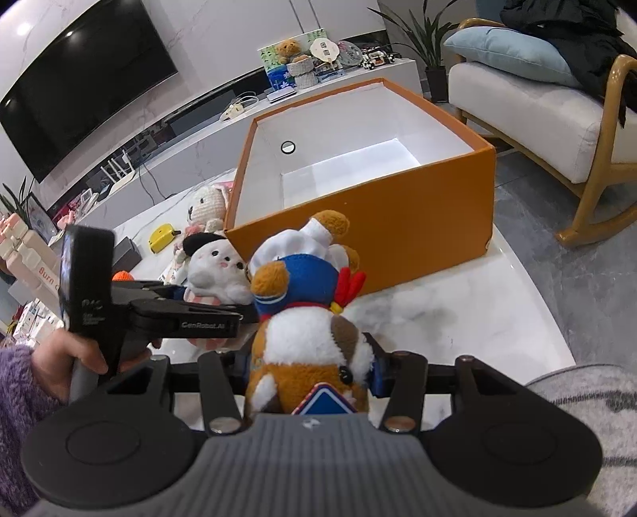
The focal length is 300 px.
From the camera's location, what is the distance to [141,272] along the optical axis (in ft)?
1.56

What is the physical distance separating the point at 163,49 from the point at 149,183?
0.72m

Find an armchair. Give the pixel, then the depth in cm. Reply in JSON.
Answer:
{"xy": [537, 119], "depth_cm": 42.5}

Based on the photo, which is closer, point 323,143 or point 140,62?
point 323,143

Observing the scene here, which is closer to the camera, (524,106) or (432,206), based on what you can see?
(432,206)

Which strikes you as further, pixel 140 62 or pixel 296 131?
pixel 140 62

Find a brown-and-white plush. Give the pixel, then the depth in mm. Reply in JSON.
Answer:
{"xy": [306, 330], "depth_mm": 93}

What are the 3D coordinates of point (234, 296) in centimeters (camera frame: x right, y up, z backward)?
(-7.3, -2.5, -25.8)

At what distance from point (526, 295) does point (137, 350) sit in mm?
345

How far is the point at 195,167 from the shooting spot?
1.39 metres

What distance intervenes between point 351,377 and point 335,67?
63.30 inches

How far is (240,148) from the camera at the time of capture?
1379 mm

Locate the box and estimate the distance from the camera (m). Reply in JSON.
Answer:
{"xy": [378, 238], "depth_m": 0.232}

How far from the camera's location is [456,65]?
2.256ft

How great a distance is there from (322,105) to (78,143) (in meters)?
1.64

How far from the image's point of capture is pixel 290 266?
0.361ft

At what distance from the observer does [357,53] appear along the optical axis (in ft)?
4.20

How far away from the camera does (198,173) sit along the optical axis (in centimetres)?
141.4

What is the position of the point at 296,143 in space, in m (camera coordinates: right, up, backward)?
(-0.032, 0.201, -0.454)

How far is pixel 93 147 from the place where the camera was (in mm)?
1314
